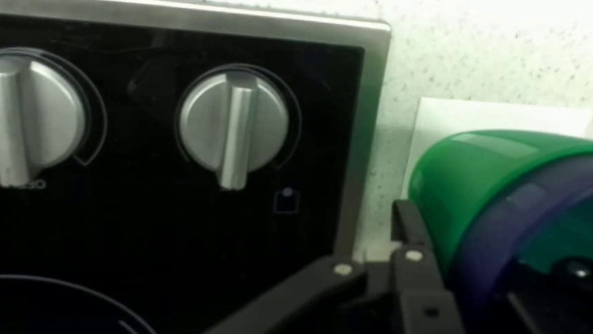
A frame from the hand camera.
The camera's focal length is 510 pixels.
So how much further back is point (360, 68) than point (554, 161), then? Round it. Answer: 3 inches
Can you tell how far point (385, 240) is from the camera? Round it. Answer: 10 inches
Along the viewing direction, how far away is point (437, 222)? Round it. Answer: 6 inches
I want to know how far point (411, 30) is from point (385, 240). Round it. Answer: 4 inches
